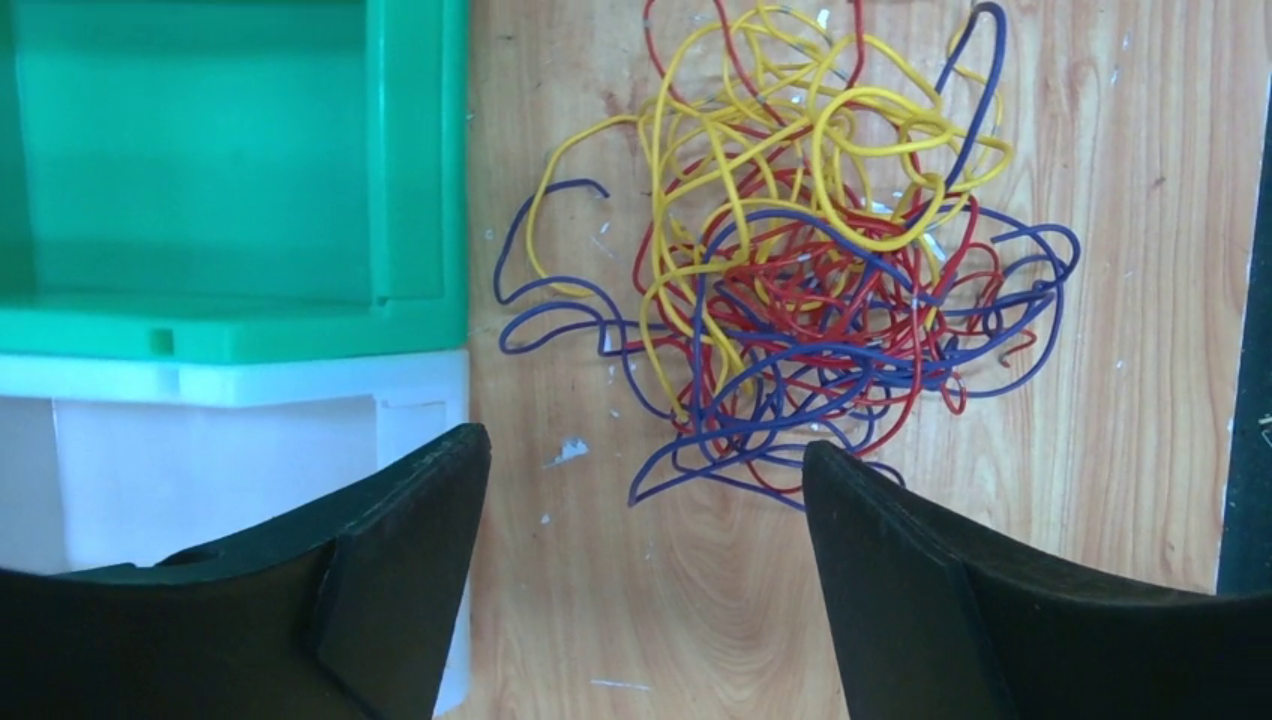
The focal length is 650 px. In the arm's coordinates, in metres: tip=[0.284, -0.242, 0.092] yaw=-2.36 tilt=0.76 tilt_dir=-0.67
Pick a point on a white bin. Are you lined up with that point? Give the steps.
White bin: at (161, 453)
Going straight down, the gripper lands at: (670, 394)
Error right in the picture ≈ -0.193 m
Error up in the picture ≈ -0.030 m
Picture right, in the arm's axes = (cos(yaw), sin(yaw)) = (cos(-2.36), sin(-2.36)) = (-0.710, -0.704)
Picture up, in the arm's axes = (-sin(yaw), cos(yaw)) = (0.704, -0.710)
Move = error right · picture right + error up · picture up = -0.193 · (-0.710, -0.704) + (-0.030) · (0.704, -0.710) = (0.116, 0.157) m
Goal = tip + move = (0.284, -0.242) + (0.116, 0.157) = (0.400, -0.085) m
Length of the move = √(0.116² + 0.157²) = 0.195 m
Lined up (within 0.02 m)? 0.195 ≥ 0.02, so no
